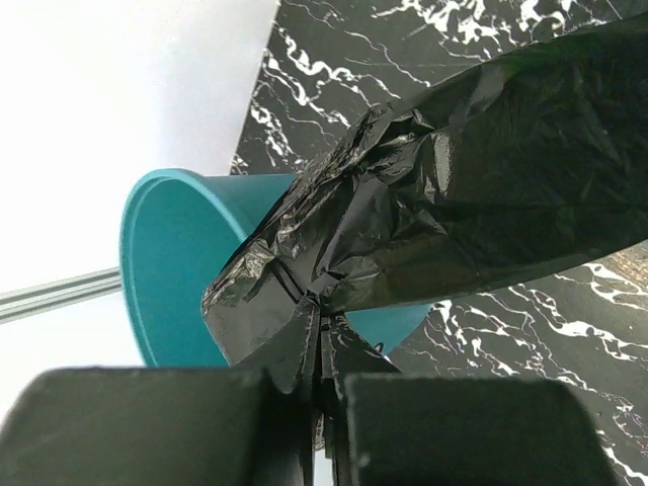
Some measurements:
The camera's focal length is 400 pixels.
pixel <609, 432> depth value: 38 centimeters.
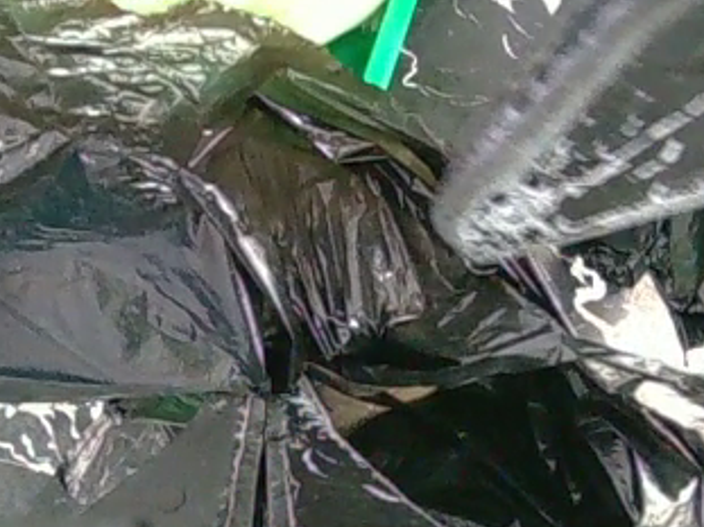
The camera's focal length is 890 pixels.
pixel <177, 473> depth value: 9 centimeters.
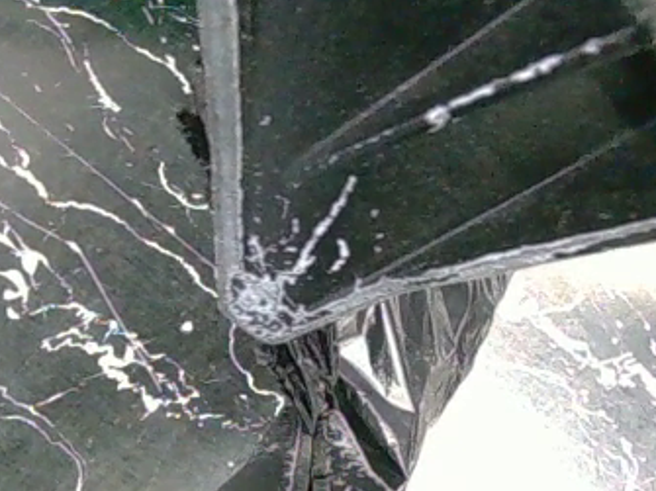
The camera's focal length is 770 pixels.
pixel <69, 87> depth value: 35 centimeters.
